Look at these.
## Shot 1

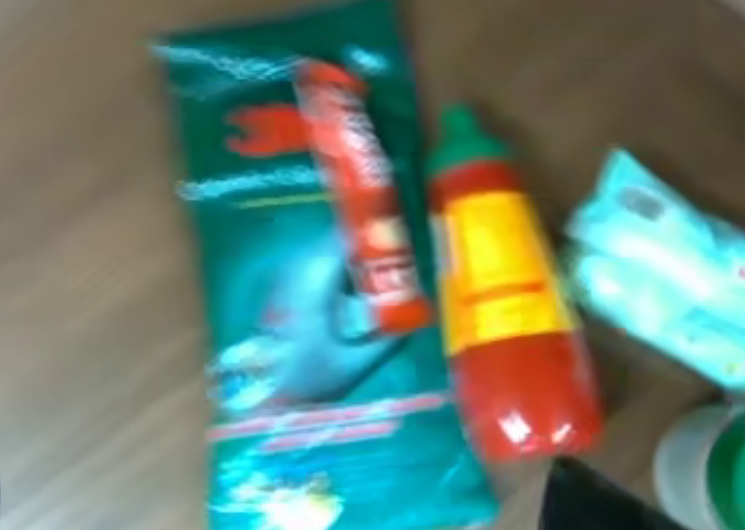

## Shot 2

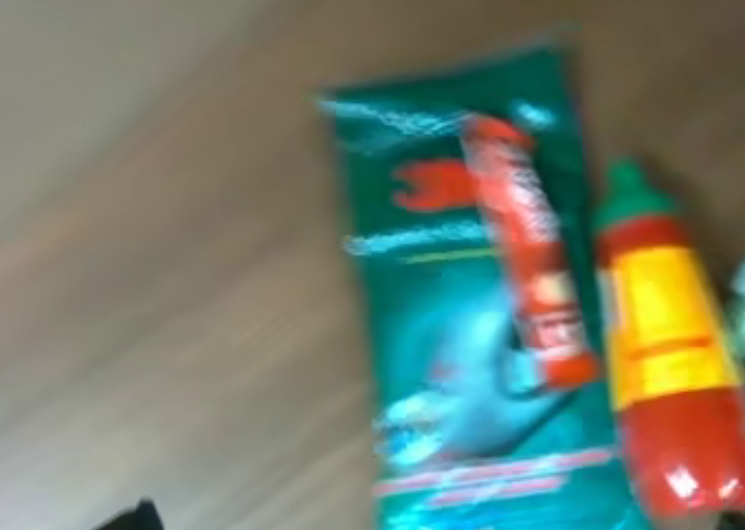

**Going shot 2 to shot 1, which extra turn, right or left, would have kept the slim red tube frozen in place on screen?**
Left.

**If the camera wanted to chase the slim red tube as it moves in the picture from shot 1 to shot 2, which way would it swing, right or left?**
Right.

